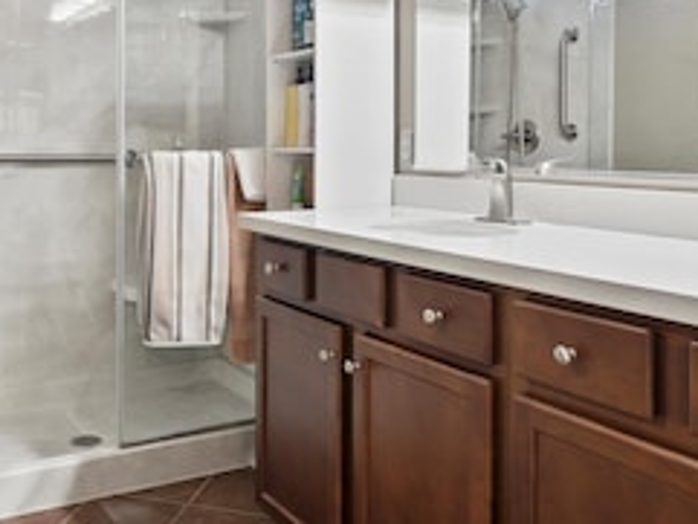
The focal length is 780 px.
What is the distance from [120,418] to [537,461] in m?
1.66

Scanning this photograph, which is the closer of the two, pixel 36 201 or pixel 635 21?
pixel 635 21

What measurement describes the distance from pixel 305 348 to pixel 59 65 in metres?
1.79

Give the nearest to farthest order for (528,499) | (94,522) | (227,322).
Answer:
1. (528,499)
2. (94,522)
3. (227,322)

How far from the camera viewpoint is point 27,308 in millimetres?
3078

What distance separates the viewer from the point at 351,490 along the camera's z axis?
1860 millimetres

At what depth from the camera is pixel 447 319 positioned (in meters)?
1.53

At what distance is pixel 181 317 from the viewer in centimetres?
275

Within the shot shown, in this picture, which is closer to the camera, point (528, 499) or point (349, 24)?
point (528, 499)

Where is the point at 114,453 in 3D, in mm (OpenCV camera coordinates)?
(-776, 605, 2556)

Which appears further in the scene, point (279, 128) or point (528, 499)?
point (279, 128)

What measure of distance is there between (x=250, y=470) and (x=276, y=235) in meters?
1.13

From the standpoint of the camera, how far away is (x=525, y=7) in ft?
7.14

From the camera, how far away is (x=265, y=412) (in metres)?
2.18

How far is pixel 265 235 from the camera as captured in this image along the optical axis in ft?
6.84

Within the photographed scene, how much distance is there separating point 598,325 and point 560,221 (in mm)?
870

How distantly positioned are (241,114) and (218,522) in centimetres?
139

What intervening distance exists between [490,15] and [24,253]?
79.5 inches

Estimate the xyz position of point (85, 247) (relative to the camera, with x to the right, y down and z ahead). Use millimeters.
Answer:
(-1107, -66, 3141)

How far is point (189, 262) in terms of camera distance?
2.73 meters

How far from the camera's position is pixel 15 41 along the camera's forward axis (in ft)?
9.46

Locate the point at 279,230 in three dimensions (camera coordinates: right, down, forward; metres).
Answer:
(-0.19, -0.09, 1.98)

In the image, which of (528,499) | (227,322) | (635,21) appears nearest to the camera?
(528,499)
